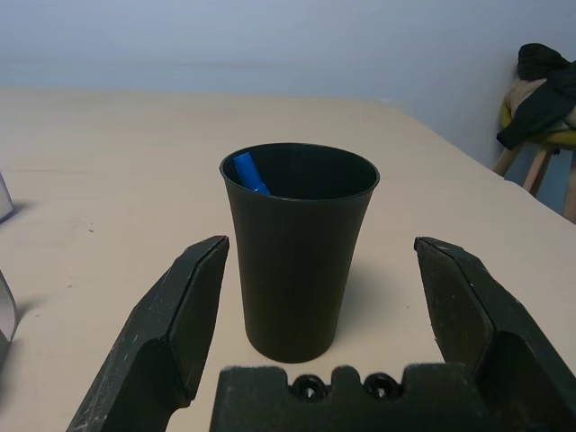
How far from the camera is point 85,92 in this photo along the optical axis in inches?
38.30

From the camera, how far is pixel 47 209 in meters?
0.369

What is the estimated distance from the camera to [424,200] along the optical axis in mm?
427

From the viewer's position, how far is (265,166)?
21.6cm

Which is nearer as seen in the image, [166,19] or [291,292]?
[291,292]

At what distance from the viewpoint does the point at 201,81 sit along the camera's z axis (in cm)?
128.7

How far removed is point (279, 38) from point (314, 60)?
146mm

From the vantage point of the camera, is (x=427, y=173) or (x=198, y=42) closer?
(x=427, y=173)

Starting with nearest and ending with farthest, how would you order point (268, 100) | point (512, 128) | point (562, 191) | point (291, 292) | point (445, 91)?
point (291, 292) < point (268, 100) < point (512, 128) < point (445, 91) < point (562, 191)

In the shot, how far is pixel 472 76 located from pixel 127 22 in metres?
1.250

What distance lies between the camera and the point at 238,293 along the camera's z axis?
0.875ft

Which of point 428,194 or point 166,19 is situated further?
point 166,19

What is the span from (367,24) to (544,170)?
87.3 cm

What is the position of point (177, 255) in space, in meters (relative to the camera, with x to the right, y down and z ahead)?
(-0.093, 0.034, 0.307)

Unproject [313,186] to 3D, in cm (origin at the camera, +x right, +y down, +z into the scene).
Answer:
(1.8, -1.8, 22.3)

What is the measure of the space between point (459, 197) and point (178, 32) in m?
1.143

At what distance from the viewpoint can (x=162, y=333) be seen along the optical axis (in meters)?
0.077

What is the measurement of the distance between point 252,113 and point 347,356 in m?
0.664

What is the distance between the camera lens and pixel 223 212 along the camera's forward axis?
377mm

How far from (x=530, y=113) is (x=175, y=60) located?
3.968 feet

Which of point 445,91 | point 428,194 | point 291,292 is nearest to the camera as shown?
point 291,292

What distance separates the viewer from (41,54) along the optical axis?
1.232 m

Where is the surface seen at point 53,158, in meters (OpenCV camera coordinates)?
(-0.331, -0.082, 0.500)
